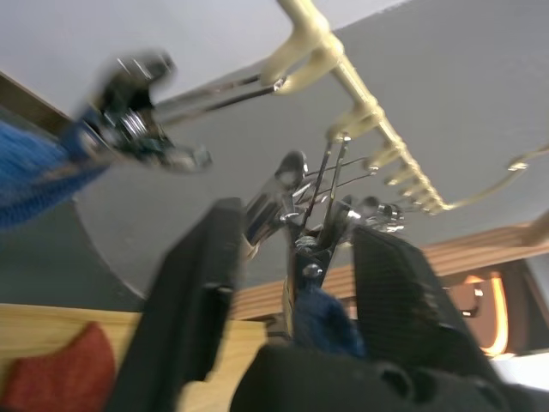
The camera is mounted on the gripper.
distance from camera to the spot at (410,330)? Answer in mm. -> 70 millimeters.
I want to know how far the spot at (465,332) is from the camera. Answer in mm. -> 62 millimeters.
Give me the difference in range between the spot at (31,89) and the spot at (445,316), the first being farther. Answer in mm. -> 825 millimeters.
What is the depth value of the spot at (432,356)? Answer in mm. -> 64 millimeters.
